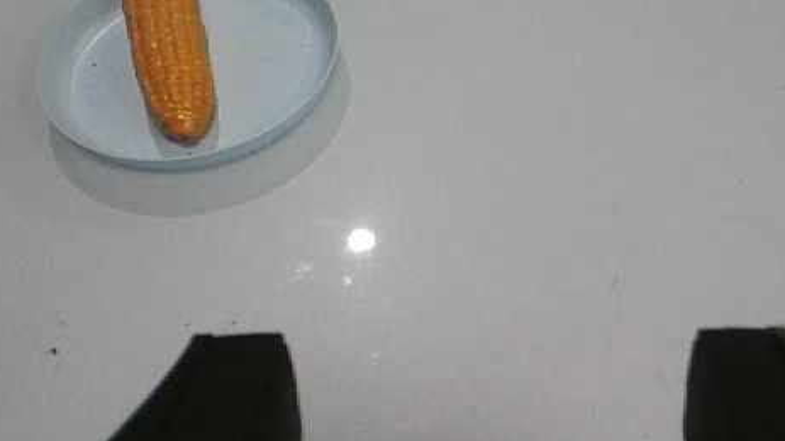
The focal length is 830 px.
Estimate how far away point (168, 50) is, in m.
0.493
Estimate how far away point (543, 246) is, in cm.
45.6
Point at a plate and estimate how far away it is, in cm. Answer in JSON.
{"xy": [270, 26], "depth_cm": 56.2}
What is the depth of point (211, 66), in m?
0.539
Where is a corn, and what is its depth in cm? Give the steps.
Position in the image: (165, 27)
Edges: (135, 61), (205, 47)
Span in the image = sqrt((205 - 135)^2 + (61 - 47)^2) = 71 px
True span: about 4.0 cm
Distance = focal length * true span / span in the image = 830 * 4.0 / 71 = 46.8 cm
